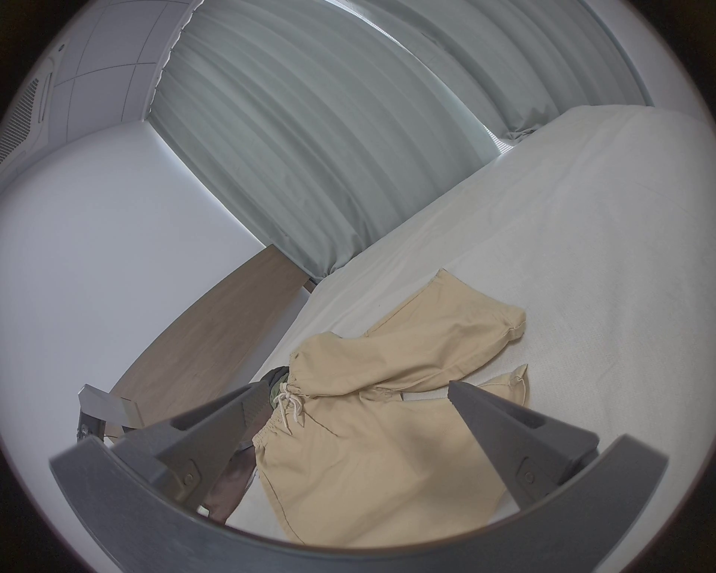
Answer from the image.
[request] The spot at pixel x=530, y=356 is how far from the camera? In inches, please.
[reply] roughly 5.8 in
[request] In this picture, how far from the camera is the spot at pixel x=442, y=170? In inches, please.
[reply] roughly 33.4 in
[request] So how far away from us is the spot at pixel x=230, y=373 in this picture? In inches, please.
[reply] roughly 31.2 in
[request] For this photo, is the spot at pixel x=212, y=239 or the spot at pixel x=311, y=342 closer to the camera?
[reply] the spot at pixel x=311, y=342
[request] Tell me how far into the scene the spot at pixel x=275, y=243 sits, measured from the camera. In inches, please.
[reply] roughly 52.6 in
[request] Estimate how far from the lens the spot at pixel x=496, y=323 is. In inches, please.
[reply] roughly 6.8 in
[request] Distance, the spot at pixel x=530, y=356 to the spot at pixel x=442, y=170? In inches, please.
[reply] roughly 39.3 in
